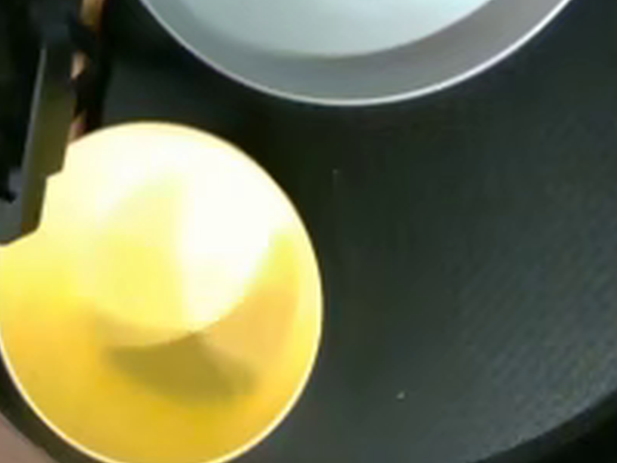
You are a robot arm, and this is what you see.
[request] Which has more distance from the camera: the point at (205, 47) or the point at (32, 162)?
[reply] The point at (205, 47).
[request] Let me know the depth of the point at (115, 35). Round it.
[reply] 38 cm.
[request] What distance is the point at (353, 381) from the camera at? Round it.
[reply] 38 cm.
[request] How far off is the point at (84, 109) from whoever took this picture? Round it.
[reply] 39 cm.
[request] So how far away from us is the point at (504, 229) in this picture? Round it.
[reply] 36 cm.
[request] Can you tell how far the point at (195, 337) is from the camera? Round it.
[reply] 38 cm.
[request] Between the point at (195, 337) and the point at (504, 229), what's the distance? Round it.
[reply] 12 cm.
